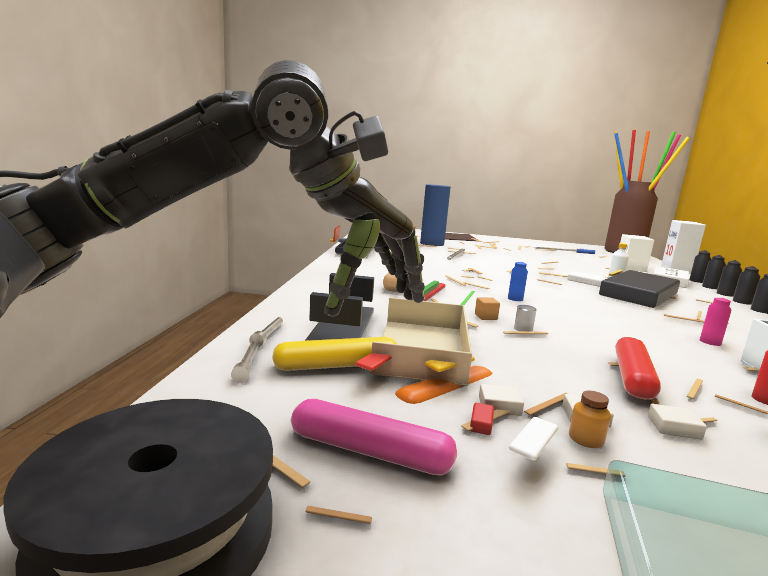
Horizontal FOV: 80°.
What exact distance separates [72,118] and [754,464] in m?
2.429

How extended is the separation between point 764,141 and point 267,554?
2932 millimetres

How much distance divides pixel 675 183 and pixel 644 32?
96.5 centimetres

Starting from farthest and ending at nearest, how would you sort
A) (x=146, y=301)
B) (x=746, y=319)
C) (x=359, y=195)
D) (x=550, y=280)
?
(x=146, y=301) → (x=550, y=280) → (x=746, y=319) → (x=359, y=195)

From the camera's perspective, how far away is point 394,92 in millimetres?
3110

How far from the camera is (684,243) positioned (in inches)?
72.06

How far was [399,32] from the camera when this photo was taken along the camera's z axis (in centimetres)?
301.1

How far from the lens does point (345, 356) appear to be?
779 mm

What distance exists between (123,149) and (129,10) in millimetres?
2388

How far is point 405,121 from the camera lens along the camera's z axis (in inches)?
124.03

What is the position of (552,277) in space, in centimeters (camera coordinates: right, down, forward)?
(59.1, -3.7, 161.5)

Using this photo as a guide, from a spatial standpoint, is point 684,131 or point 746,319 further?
point 684,131

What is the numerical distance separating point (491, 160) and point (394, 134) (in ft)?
2.261

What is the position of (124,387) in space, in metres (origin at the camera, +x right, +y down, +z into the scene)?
(-1.192, 0.457, 2.118)

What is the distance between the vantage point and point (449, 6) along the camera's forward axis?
2.938 metres

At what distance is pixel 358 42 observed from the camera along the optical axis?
305.5 cm

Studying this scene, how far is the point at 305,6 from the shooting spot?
303.6cm

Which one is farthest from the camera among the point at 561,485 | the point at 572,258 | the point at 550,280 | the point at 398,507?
the point at 572,258

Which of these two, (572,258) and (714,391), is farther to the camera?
(572,258)

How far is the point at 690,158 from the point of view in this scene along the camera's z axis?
117.42 inches

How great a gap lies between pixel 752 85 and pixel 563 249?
4.816ft

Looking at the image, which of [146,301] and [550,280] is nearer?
[550,280]

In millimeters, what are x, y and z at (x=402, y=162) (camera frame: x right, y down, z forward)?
(129, -878, 3224)
